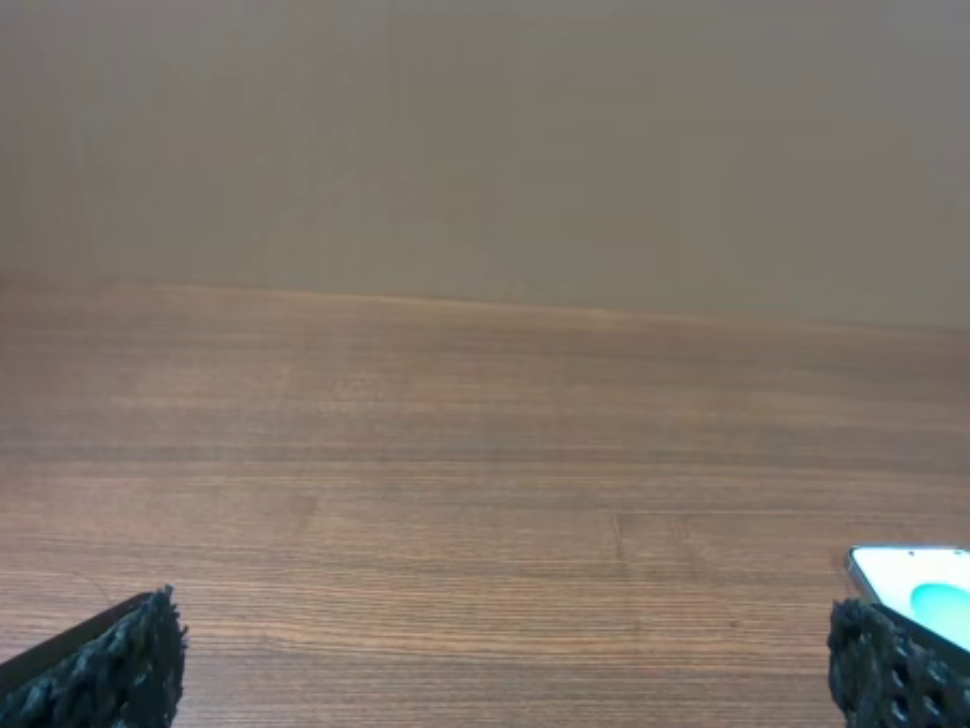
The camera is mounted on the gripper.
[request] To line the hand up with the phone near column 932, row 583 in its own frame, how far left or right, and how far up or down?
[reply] Right by 20.7 cm, down by 16.8 cm.
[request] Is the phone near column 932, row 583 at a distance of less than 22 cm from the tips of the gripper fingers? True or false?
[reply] False.
